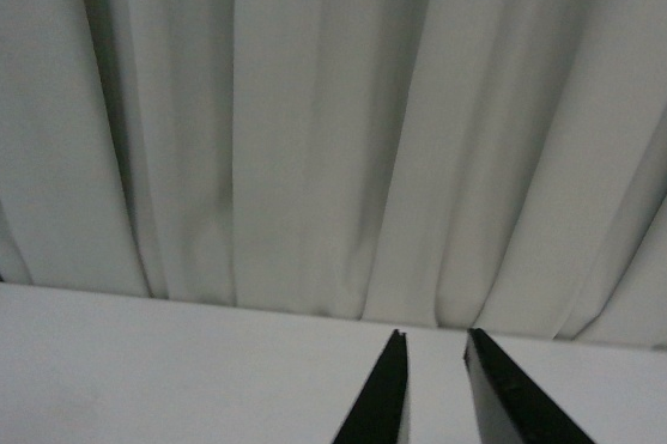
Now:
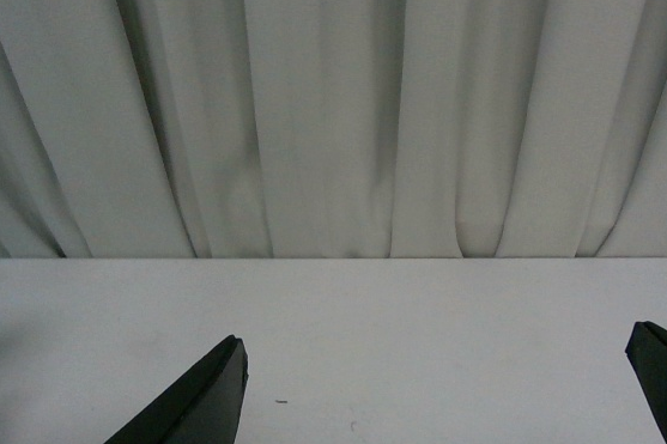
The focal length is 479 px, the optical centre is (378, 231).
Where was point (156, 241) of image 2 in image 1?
[107, 275]
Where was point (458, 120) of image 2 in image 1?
[453, 197]
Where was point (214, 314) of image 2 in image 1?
[162, 371]
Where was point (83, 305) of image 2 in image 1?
[12, 345]
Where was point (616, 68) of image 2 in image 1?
[626, 169]
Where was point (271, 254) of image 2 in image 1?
[234, 302]
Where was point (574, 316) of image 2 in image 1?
hidden
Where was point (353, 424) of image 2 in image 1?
out of view
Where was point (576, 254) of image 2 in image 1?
[555, 336]
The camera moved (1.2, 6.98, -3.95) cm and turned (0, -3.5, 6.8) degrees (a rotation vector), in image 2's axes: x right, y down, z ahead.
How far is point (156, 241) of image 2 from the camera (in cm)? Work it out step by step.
Match in image 1: (107, 275)
Lens distortion: small
With the camera's turn undone = (107, 275) rotated by (0, 3.5, -6.8) degrees = (151, 303)
Disparity in y = 303 - 241 = 62 px
Pixels from centre = 303 - 231 = 72 px
Depth = (focal length * move down - pixels from centre * move ahead) / disparity = (479 * 6.98 - 72 * (-3.95)) / 62 = (3343.42 - (-284.4)) / 62 = 3627.82 / 62 = 58.5 cm
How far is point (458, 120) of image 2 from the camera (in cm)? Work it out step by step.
Match in image 1: (453, 197)
Lens distortion: small
With the camera's turn undone = (453, 197) rotated by (0, 3.5, -6.8) degrees = (479, 186)
Disparity in y = 186 - 120 = 66 px
Pixels from centre = 186 - 231 = -45 px
Depth = (focal length * move down - pixels from centre * move ahead) / disparity = (479 * 6.98 - (-45) * (-3.95)) / 66 = (3343.42 - 177.75) / 66 = 3165.67 / 66 = 48.0 cm
